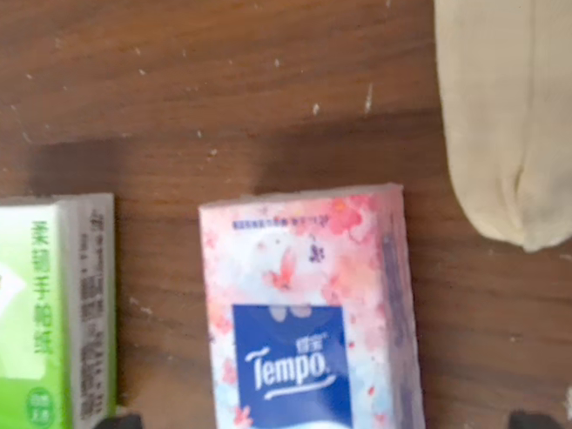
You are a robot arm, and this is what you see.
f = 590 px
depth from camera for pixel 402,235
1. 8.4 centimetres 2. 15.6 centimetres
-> 2. 15.6 centimetres
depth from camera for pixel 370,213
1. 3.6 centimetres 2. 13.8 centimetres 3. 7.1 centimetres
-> 2. 13.8 centimetres
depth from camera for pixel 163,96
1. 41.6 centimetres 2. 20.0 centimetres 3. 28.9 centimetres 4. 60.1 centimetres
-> 2. 20.0 centimetres
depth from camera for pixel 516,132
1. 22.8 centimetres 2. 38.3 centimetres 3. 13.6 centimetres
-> 3. 13.6 centimetres
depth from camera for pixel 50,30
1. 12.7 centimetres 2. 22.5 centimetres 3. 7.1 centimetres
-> 2. 22.5 centimetres
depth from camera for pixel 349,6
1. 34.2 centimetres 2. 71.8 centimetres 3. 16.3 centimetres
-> 3. 16.3 centimetres
